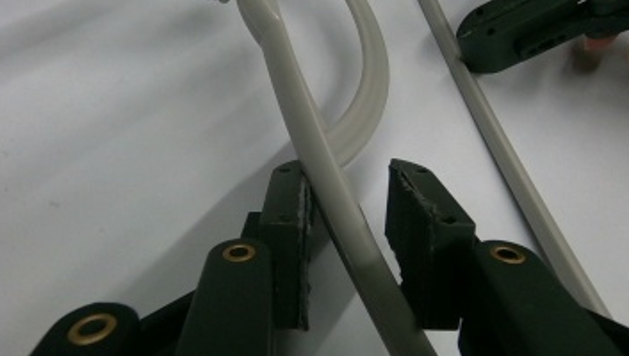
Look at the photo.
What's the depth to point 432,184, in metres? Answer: 0.085
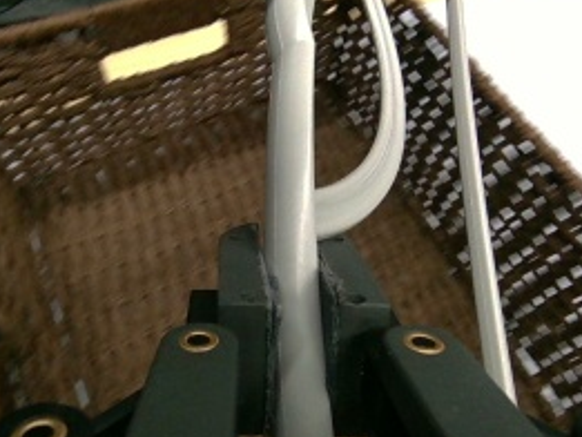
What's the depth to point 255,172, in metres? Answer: 0.350
